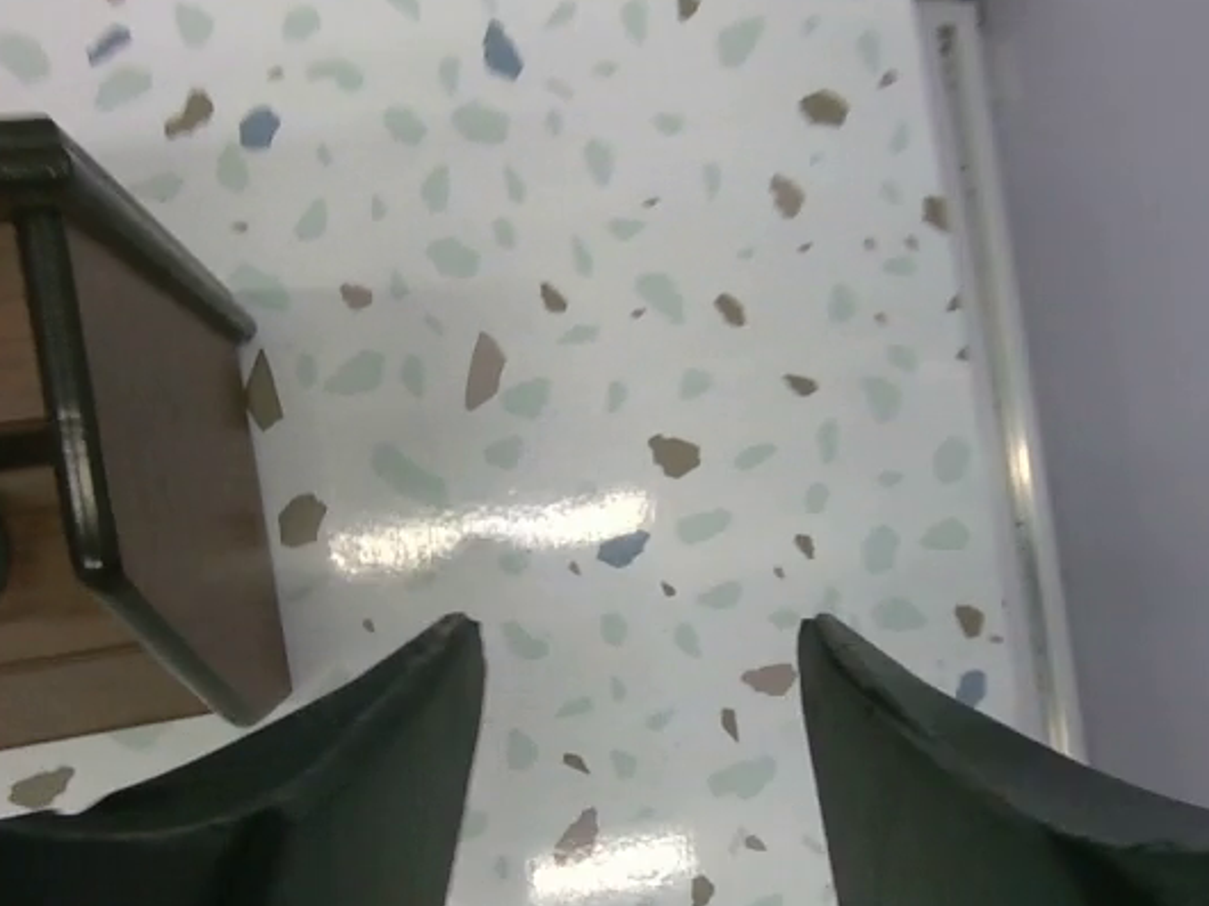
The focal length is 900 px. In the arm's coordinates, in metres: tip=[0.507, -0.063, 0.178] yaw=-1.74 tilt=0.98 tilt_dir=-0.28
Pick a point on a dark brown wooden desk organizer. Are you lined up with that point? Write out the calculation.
Dark brown wooden desk organizer: at (76, 400)
Spot straight below the gripper: (556, 624)
Error right in the image ~ -0.103 m
Error up in the image ~ 0.042 m
Image right, in the arm's axes = (cos(yaw), sin(yaw)) = (cos(-1.74), sin(-1.74)) = (-0.168, -0.986)
Image up, in the arm's axes = (-sin(yaw), cos(yaw)) = (0.986, -0.168)
Move = error right * image right + error up * image up = -0.103 * (-0.168, -0.986) + 0.042 * (0.986, -0.168) = (0.059, 0.095) m
New position = tip + move = (0.507, -0.063) + (0.059, 0.095) = (0.566, 0.032) m
Distance to move = sqrt(0.059**2 + 0.095**2) = 0.112 m
Lined up (within 0.02 m)? 0.112 >= 0.02, so no
